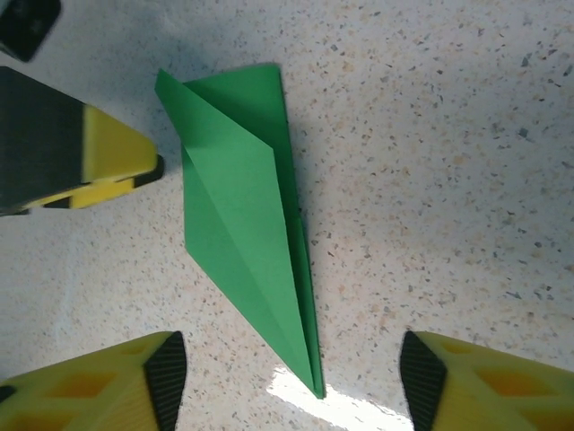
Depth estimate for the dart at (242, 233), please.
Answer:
20.1 centimeters
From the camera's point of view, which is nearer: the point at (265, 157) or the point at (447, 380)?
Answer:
The point at (447, 380)
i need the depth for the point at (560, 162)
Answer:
14.0 centimeters
